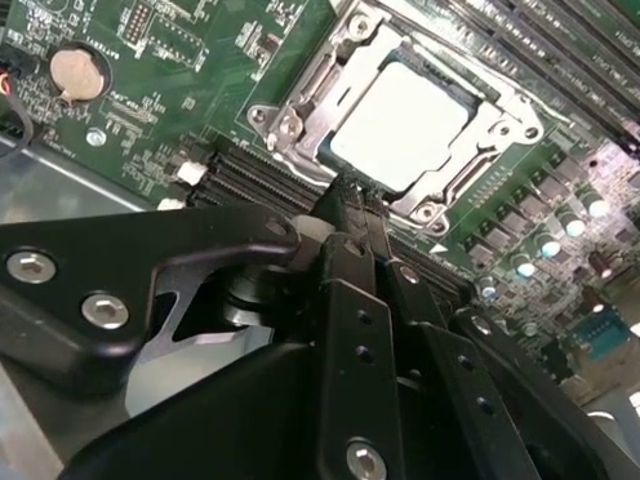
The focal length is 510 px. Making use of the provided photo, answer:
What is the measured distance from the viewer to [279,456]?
0.07 m

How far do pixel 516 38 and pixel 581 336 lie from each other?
163mm

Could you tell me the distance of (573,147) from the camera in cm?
20.9

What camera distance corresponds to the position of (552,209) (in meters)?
0.23

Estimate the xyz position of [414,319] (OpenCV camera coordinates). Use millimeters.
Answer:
(19, 16, 106)

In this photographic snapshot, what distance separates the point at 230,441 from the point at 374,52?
0.15 m

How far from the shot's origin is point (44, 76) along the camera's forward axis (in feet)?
0.65

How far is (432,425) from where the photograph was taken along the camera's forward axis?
84 millimetres

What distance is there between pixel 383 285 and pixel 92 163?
0.16m

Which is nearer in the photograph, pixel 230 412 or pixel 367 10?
pixel 230 412

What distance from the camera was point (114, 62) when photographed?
0.19m

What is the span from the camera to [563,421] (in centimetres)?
9.5

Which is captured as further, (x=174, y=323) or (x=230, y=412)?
(x=174, y=323)

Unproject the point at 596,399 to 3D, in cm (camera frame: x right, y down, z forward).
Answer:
(13.7, 7.9, 25.3)

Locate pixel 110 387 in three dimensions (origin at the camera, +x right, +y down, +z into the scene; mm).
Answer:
(-29, 20, 70)

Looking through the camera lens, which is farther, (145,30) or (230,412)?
(145,30)

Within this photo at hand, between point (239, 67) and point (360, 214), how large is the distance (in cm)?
8.6

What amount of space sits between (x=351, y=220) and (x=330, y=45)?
0.254 feet

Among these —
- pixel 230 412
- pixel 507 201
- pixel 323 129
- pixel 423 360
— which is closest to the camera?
pixel 230 412

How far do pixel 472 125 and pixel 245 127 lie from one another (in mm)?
90

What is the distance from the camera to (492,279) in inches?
9.84

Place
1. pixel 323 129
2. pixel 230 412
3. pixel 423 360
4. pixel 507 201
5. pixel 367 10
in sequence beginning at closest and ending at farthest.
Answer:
pixel 230 412, pixel 423 360, pixel 367 10, pixel 323 129, pixel 507 201

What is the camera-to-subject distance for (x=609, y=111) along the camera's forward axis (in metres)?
0.20
